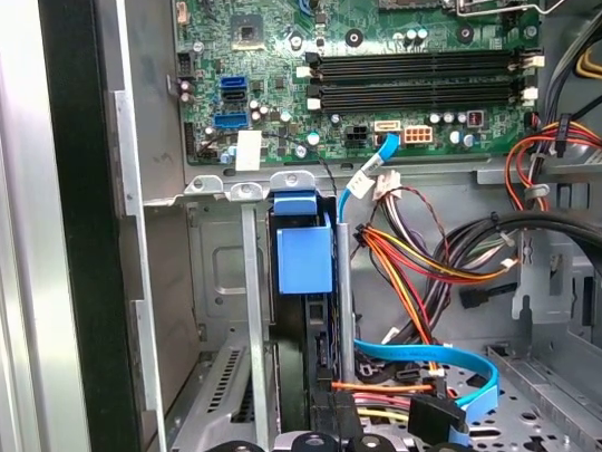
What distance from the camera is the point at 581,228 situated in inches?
9.40

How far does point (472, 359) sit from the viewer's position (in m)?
0.20

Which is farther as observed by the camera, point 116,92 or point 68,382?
point 68,382

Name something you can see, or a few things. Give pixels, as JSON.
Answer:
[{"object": "flat blue cable", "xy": [433, 353]}]

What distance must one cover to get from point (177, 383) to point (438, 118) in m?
0.24

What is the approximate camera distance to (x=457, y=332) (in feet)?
1.12

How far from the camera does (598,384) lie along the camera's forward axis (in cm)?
25.2

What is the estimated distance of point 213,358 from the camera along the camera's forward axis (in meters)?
0.33

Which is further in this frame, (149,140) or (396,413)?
(149,140)

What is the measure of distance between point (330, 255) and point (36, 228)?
0.27 metres

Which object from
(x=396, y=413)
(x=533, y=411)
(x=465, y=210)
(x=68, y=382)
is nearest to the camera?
(x=396, y=413)

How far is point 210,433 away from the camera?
0.687 feet

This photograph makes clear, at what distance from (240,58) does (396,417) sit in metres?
0.25

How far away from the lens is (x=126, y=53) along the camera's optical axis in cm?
16.0

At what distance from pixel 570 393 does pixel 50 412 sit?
0.39m

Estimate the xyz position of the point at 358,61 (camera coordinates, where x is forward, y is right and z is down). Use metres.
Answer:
(0.301, 0.039, -0.110)

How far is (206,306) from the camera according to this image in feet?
1.10

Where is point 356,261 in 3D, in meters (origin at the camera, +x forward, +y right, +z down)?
(0.331, 0.041, 0.027)
